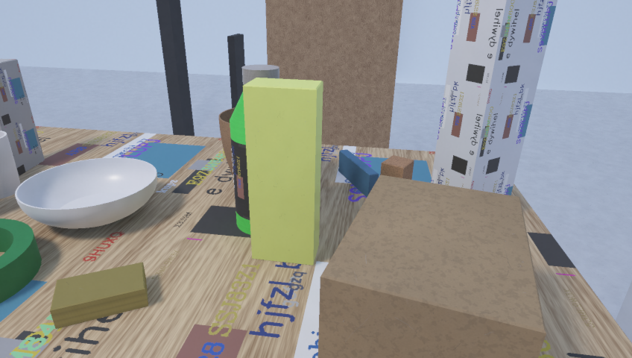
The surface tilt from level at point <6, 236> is 90°.
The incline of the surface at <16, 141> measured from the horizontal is 90°.
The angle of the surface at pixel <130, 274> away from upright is 90°.
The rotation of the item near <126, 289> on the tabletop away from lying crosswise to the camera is 24°.
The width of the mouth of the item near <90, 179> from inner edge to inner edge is 11.3 cm.
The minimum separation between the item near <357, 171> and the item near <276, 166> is 10.5 cm.
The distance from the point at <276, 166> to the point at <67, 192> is 24.8 cm.
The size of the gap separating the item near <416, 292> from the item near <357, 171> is 13.2 cm.
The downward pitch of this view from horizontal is 24°.
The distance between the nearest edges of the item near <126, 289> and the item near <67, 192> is 6.6 cm.
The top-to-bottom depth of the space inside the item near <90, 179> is 3.0 cm.
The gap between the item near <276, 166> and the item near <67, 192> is 11.0 cm.
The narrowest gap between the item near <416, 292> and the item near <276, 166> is 4.6 cm.
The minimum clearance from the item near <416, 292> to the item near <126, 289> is 13.4 cm.
